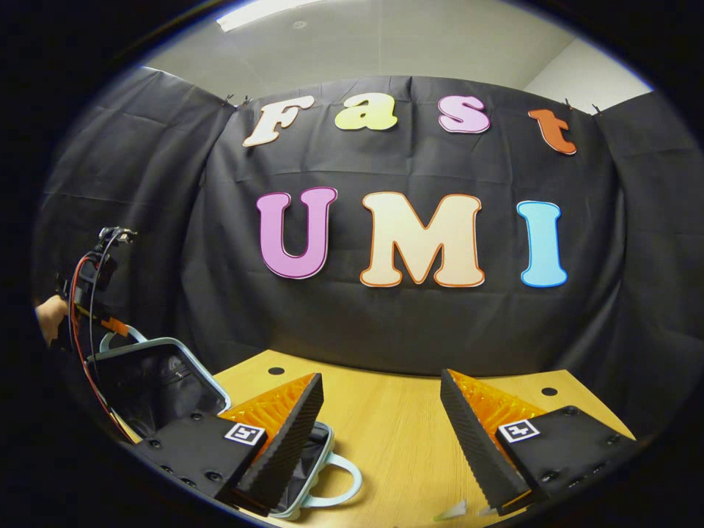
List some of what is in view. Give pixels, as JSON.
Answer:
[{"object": "small clear scrap", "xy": [452, 510]}, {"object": "pale carry handle", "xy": [338, 476]}, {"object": "suitcase", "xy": [155, 382]}]

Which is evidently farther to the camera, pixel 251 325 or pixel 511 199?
pixel 251 325

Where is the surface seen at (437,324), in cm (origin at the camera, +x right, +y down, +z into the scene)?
(24.8, 20.3, 63.6)

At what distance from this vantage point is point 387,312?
67.5 cm

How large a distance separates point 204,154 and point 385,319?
1183 millimetres

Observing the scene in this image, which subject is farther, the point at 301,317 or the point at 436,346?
the point at 301,317

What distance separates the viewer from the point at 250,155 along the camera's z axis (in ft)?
2.724

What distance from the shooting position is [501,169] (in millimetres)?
598

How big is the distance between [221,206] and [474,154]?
971 mm

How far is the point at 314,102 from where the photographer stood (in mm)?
793

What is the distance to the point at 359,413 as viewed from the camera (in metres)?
0.478

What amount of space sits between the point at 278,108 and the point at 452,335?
4.241 ft

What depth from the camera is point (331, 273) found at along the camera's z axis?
717 mm

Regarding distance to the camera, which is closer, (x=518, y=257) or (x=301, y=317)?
(x=518, y=257)

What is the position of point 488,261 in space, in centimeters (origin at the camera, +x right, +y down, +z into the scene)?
(39.2, -1.1, 59.8)

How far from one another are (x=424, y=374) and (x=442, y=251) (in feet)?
1.471

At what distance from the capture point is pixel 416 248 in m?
0.654

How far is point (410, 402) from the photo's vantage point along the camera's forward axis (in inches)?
20.50
